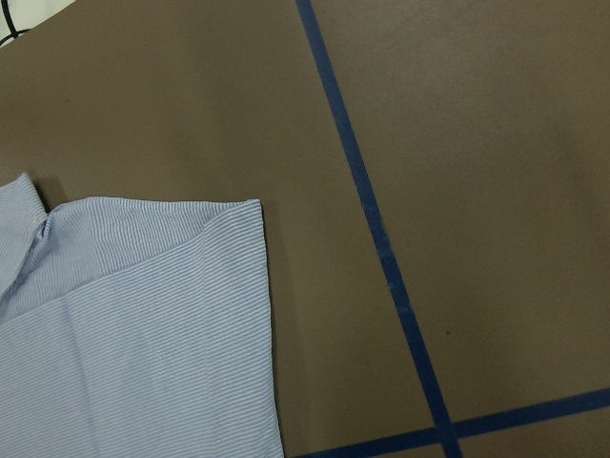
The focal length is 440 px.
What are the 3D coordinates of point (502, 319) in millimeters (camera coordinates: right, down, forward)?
(118, 55, 265)

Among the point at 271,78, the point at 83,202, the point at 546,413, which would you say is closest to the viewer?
the point at 546,413

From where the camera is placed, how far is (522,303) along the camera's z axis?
0.860ft

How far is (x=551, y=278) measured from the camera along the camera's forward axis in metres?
0.258

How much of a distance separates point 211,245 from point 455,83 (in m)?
0.196

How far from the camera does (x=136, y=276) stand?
339mm

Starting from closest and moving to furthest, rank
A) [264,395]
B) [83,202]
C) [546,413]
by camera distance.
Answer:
[546,413], [264,395], [83,202]

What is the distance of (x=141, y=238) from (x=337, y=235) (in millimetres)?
156

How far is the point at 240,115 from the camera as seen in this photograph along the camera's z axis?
32.4cm

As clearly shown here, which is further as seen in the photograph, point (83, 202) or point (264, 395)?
point (83, 202)

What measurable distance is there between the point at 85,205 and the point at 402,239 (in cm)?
24.9

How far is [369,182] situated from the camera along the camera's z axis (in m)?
0.293

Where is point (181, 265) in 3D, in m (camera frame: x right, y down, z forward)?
(-0.092, 0.028, 0.327)

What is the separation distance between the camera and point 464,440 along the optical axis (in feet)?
0.877

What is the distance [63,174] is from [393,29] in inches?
11.25

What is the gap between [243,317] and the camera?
0.992ft

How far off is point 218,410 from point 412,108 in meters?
0.244

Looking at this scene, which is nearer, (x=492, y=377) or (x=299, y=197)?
(x=492, y=377)

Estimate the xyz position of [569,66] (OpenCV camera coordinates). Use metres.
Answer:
(0.157, -0.096, 0.262)

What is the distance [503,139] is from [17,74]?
40.4cm

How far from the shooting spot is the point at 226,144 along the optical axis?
326 mm

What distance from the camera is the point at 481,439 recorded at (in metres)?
0.265

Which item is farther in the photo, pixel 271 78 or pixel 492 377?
pixel 271 78
